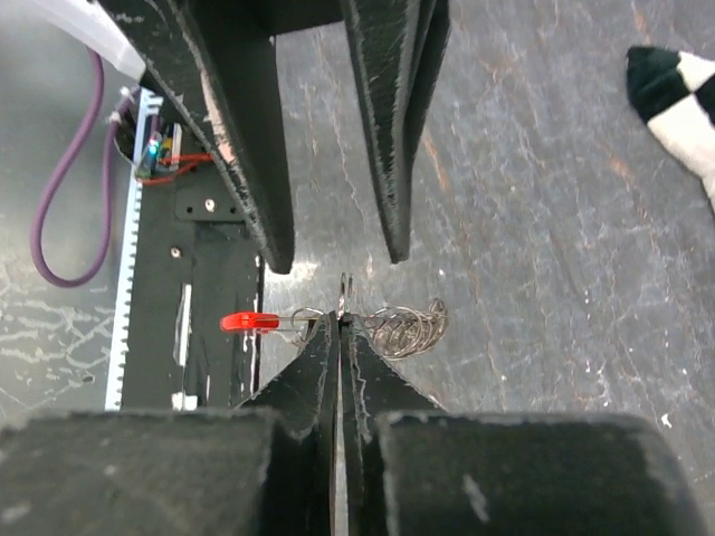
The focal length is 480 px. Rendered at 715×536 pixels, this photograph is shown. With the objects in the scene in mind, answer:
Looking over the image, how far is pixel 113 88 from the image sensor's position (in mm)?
469

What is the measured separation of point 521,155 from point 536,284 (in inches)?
4.89

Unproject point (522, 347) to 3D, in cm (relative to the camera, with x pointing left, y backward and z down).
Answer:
(-14.4, -42.6, 7.0)

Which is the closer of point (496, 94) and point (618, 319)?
point (618, 319)

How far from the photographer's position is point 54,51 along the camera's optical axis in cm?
47.6

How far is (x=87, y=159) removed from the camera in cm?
45.3

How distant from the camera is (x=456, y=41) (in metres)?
0.487

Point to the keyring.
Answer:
[404,328]

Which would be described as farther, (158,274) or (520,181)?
(520,181)

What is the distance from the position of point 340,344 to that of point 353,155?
1.192 ft

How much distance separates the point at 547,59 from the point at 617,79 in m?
0.070

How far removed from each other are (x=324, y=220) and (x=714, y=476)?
0.397 meters

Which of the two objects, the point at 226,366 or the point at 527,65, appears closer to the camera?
the point at 226,366

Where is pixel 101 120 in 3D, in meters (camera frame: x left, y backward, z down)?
(0.250, -0.462, -0.144)

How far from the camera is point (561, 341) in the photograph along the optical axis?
42.8cm

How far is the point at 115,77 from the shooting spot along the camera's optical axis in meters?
0.471

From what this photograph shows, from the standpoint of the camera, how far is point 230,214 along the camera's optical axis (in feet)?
1.426

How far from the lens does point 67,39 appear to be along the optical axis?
1.571ft
